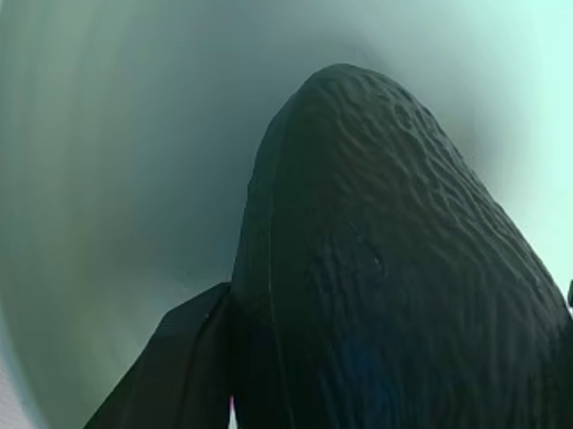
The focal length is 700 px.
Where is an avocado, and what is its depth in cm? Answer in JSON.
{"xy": [414, 422], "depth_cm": 8.7}
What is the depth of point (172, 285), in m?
0.133
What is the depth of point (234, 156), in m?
0.133
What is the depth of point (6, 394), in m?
0.127
